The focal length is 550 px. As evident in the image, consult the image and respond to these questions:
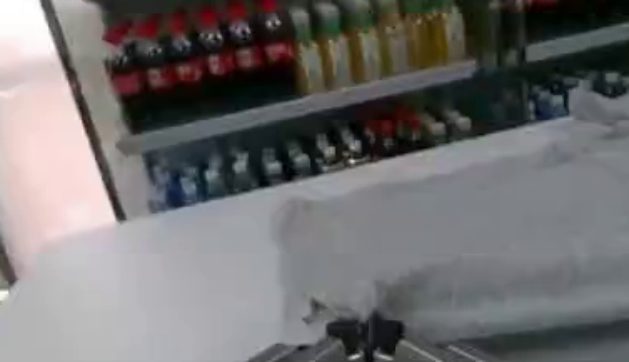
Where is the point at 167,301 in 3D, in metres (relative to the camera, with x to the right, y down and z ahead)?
(-0.113, 0.093, 0.426)

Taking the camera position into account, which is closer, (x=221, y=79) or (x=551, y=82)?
(x=221, y=79)

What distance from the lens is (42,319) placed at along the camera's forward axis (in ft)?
1.437

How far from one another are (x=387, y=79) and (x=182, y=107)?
500 mm

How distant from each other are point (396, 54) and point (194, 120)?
0.511 m

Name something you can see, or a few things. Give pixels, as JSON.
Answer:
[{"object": "T-shirt", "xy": [579, 224]}]

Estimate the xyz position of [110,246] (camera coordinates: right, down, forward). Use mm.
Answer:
(-201, 65, 548)

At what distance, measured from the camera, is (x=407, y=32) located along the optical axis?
1341 millimetres

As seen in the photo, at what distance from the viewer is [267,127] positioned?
61.32 inches

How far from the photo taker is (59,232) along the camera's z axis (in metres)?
2.013

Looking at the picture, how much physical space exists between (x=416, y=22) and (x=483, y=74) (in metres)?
0.208

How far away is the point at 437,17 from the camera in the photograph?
1.340m

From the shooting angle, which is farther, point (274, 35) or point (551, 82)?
point (551, 82)

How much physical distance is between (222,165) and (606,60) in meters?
1.152

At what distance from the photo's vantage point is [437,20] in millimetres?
1339

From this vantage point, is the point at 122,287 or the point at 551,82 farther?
the point at 551,82

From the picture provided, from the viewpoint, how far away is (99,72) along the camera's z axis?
1362 mm

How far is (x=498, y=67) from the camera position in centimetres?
128.7
